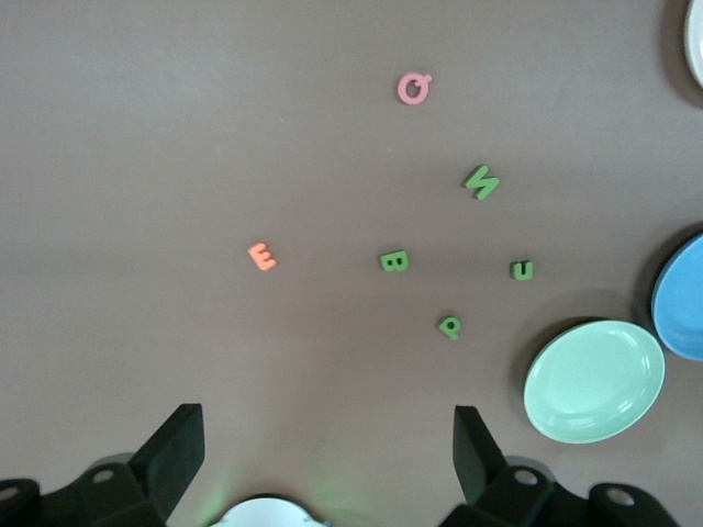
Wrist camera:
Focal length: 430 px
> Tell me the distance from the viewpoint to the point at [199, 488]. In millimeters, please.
642 mm
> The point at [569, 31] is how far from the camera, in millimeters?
464 mm
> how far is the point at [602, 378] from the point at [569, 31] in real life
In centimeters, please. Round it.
46 cm
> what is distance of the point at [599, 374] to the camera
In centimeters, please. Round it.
61 cm
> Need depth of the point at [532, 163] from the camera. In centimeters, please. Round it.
51 cm
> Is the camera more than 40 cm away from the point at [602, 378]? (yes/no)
yes
